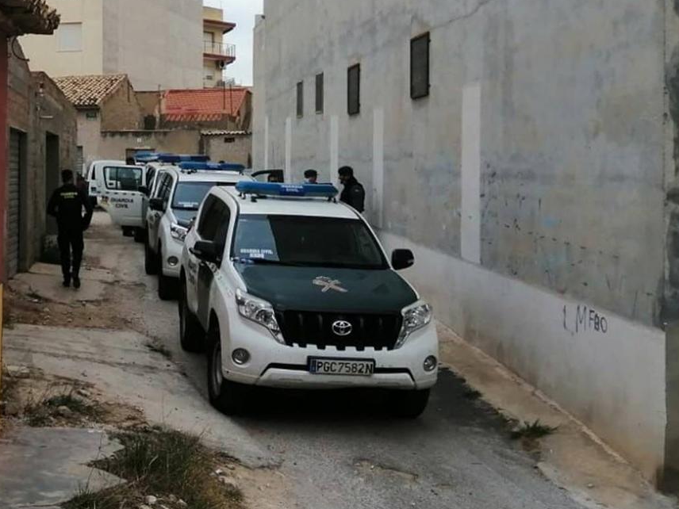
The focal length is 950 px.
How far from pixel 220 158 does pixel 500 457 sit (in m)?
32.3

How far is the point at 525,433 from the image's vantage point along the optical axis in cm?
829

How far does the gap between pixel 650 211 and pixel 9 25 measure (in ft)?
15.8

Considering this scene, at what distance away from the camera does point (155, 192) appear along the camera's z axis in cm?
1756

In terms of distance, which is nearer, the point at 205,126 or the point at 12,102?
the point at 12,102

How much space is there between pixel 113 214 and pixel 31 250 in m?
7.79

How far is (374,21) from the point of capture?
15911mm

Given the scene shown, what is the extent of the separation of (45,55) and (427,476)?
4798 cm

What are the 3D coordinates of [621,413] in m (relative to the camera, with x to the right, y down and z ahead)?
(2.22, 1.26, 7.57)

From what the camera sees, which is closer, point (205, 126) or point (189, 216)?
point (189, 216)

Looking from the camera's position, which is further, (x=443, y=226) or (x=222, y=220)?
(x=443, y=226)

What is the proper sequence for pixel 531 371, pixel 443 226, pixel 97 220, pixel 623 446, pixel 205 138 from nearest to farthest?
1. pixel 623 446
2. pixel 531 371
3. pixel 443 226
4. pixel 97 220
5. pixel 205 138

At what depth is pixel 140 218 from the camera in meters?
22.3

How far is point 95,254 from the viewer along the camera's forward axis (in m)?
19.2

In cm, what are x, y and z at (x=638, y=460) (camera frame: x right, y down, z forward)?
(227, 157, 730)

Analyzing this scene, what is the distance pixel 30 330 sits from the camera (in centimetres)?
1057

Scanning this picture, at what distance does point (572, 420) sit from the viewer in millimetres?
8398

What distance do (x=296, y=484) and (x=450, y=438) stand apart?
187 centimetres

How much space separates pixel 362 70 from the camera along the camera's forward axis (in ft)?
54.8

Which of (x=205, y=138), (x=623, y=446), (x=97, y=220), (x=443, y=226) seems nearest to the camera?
(x=623, y=446)

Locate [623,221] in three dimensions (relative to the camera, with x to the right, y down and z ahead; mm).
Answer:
(2236, -259, 7535)

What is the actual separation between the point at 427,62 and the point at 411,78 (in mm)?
777

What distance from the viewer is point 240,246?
355 inches
